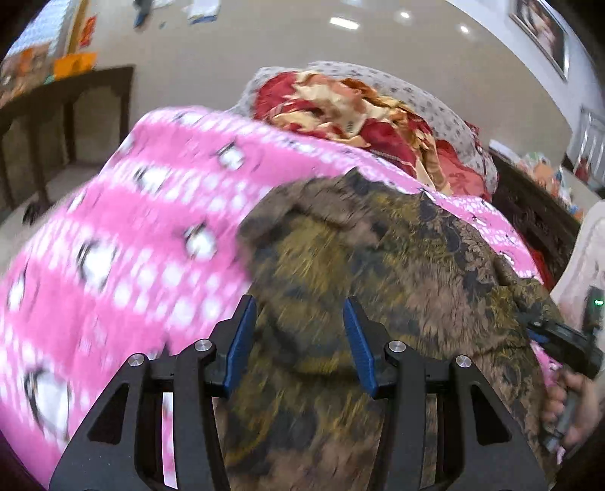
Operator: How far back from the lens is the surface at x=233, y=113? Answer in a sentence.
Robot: The surface at x=233, y=113 lies at roughly 86.3 cm from the camera.
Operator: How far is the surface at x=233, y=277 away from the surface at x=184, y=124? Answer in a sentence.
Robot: The surface at x=184, y=124 lies at a distance from the surface at x=233, y=277 of about 26.1 cm.
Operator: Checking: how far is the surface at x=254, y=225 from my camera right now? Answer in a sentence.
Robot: Measured from the camera, the surface at x=254, y=225 is 23.7 cm away.
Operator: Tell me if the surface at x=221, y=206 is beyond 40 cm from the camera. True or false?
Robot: False.
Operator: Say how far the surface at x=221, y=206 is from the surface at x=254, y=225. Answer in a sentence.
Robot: The direct distance between the surface at x=221, y=206 and the surface at x=254, y=225 works out to 5.5 cm.
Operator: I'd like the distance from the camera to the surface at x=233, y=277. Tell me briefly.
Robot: The surface at x=233, y=277 sits 20.6 cm from the camera.
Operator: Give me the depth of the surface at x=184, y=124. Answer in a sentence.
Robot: The estimated depth of the surface at x=184, y=124 from the camera is 29.1 cm.
